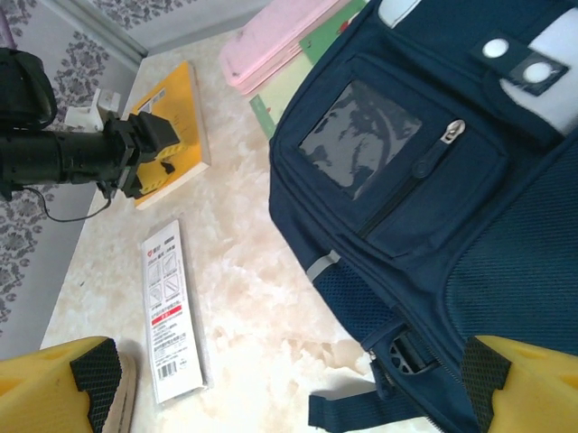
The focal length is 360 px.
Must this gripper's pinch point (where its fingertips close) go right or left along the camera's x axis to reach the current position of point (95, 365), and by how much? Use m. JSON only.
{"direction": "left", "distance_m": 0.047}

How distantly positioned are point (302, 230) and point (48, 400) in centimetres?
26.6

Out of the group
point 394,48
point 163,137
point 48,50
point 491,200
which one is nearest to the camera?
point 491,200

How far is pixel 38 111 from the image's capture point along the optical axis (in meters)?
0.343

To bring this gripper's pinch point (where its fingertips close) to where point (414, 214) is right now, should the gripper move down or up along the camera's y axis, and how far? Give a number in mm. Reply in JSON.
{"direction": "up", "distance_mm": 40}

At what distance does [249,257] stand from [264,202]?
6.6 centimetres

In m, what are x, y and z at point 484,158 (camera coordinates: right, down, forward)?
(0.125, -0.040, 0.226)

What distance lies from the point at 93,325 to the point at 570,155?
579 mm

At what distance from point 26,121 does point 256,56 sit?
26.8cm

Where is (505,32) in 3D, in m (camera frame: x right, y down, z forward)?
(0.150, -0.130, 0.243)

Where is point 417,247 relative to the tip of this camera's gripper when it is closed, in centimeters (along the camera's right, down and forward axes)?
(8.7, -1.7, 15.0)

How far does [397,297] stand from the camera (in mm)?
254

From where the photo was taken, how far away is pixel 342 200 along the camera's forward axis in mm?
284

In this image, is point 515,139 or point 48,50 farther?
point 48,50

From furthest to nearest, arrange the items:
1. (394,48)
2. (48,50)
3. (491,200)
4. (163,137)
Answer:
1. (48,50)
2. (163,137)
3. (394,48)
4. (491,200)

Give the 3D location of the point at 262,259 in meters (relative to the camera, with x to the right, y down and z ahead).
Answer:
(-0.029, 0.043, 0.391)

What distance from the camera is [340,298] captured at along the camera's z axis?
0.297 metres

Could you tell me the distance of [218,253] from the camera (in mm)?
429

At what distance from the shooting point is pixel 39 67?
34.8 cm

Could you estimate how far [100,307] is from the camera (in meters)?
0.520

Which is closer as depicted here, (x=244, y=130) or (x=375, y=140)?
(x=375, y=140)

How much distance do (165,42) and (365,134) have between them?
567 mm

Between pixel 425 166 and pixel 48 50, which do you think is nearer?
pixel 425 166

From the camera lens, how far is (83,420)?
0.080 metres

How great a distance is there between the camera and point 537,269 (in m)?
0.198

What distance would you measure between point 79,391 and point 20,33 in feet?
2.350

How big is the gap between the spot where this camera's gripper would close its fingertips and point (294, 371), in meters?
0.262
